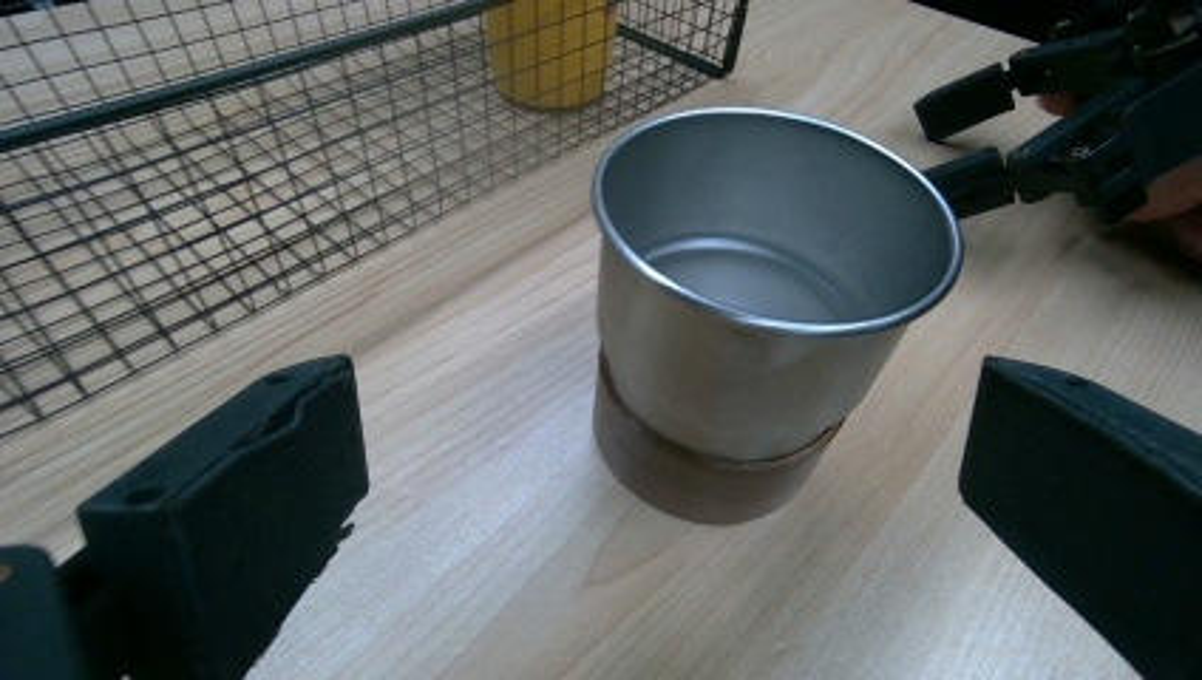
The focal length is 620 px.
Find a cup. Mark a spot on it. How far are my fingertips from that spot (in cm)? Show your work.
Where the fingertips would meet: at (653, 381), depth ≈ 11.4 cm
Cup: at (783, 247), depth ≈ 17.4 cm
Ahead = object depth − fingertip depth = 17.4 − 11.4 = 6.0 cm
Right of the fingertips ≈ 4.2 cm
Down from the fingertips ≈ -3.4 cm
Straight-line distance = √(ahead² + right² + down²) = √(6.0² + 4.2² + (-3.4)²) = 8.1 cm
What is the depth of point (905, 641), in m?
0.154
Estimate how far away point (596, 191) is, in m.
0.130
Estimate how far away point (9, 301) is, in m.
0.210
